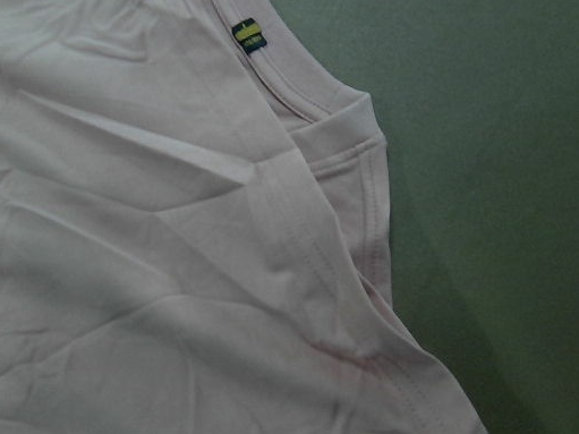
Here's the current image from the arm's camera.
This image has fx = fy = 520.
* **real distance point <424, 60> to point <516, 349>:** 12.5 centimetres.
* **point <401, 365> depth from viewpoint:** 19.7 centimetres.
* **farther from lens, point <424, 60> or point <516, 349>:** Point <424, 60>.
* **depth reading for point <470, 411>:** 19.0 centimetres.
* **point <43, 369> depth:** 21.7 centimetres.
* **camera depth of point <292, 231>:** 20.8 centimetres.
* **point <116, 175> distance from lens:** 23.2 centimetres.
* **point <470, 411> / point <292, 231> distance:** 9.2 centimetres.
